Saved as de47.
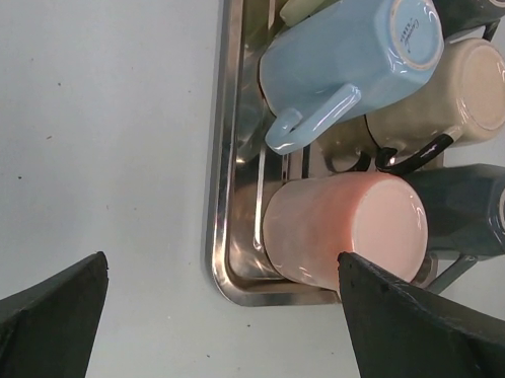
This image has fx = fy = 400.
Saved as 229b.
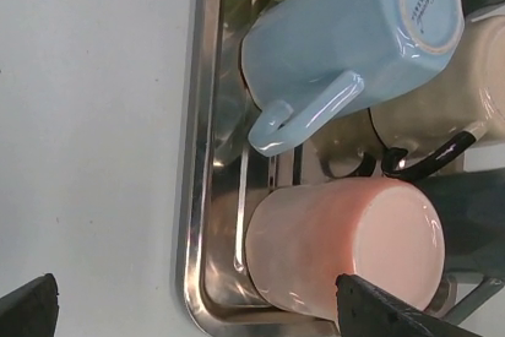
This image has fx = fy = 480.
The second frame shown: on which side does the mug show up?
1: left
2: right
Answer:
2
